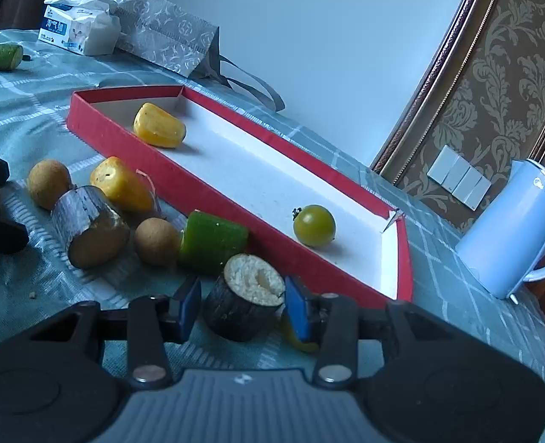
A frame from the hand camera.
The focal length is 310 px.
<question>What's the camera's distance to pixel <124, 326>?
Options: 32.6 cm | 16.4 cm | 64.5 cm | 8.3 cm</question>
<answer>8.3 cm</answer>
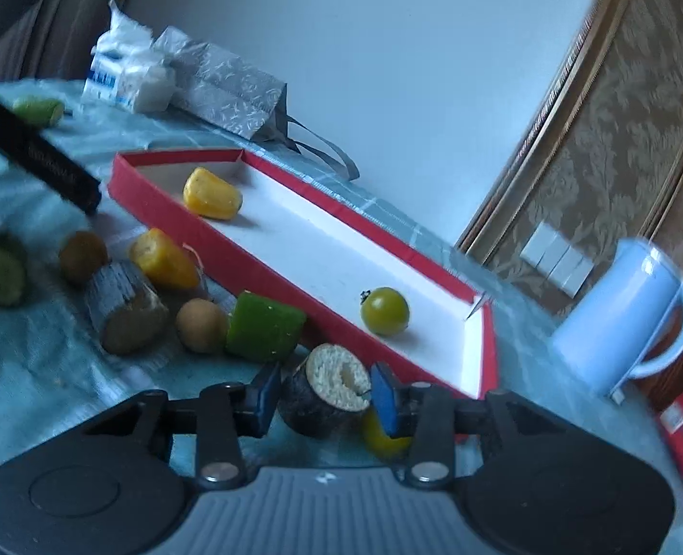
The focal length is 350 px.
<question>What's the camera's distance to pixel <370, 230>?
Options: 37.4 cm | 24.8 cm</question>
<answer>37.4 cm</answer>
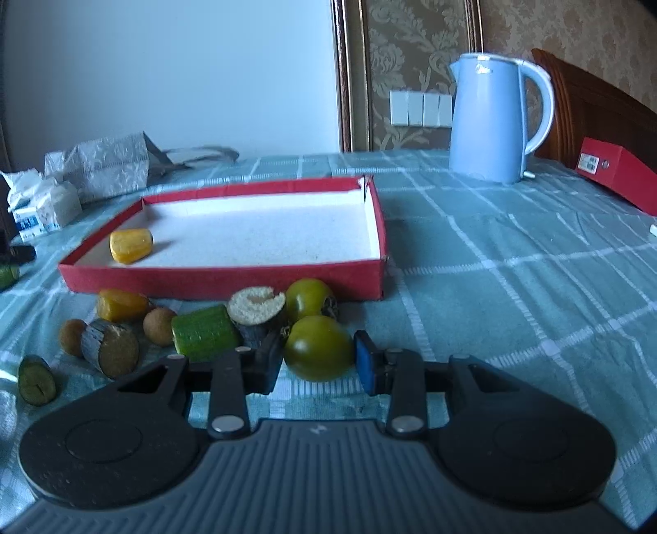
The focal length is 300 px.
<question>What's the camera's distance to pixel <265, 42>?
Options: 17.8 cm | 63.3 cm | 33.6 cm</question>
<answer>63.3 cm</answer>
